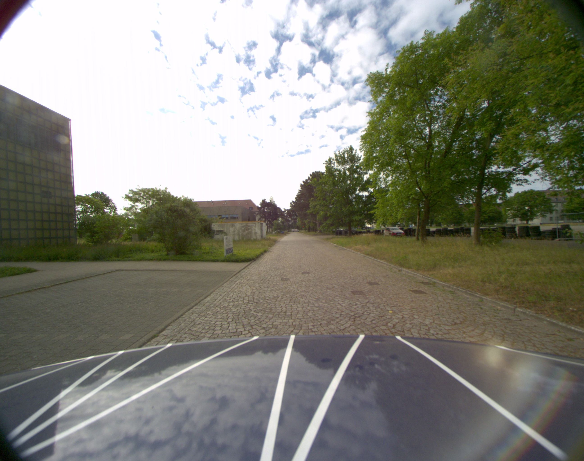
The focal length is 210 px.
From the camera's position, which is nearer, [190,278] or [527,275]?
[527,275]

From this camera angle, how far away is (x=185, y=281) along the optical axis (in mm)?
6902

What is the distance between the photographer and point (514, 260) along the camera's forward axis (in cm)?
700

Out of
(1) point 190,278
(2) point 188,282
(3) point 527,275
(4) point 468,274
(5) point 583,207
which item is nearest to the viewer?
(5) point 583,207

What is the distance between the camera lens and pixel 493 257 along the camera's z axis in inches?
293

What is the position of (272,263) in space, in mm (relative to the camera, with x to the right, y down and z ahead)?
(-1057, 1589, 10788)

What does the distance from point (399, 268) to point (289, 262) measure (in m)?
5.12

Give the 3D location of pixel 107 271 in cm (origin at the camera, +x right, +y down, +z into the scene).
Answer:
(-761, 157, 841)

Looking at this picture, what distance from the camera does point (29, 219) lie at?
1317 cm

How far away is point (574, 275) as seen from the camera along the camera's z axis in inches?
184

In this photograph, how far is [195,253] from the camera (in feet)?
39.0

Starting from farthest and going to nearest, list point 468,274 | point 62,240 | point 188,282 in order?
point 62,240, point 188,282, point 468,274

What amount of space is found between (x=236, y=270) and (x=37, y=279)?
656 centimetres

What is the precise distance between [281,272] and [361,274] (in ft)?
10.2

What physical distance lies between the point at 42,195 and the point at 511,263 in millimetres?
25225

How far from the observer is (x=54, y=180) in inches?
573

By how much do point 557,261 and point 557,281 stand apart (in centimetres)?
335

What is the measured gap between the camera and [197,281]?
694 cm

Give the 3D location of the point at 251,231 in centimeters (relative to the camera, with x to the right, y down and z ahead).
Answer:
(-512, -20, 2502)

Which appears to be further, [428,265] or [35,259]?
[35,259]

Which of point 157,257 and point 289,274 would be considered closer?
point 289,274

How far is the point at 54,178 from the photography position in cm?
1455

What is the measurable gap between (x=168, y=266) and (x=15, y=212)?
11870 mm
